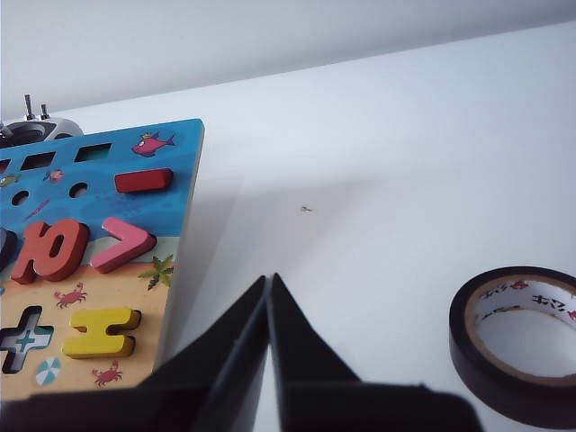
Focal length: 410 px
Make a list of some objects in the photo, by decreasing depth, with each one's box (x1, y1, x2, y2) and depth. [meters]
blue wooden puzzle board: [0, 120, 203, 400]; 0.278 m
red puzzle piece: [114, 168, 173, 193]; 0.246 m
red puzzle piece: [11, 218, 89, 284]; 0.235 m
pink puzzle piece: [90, 217, 157, 274]; 0.225 m
yellow puzzle piece: [62, 307, 140, 359]; 0.201 m
black electrical tape roll: [449, 266, 576, 428]; 0.142 m

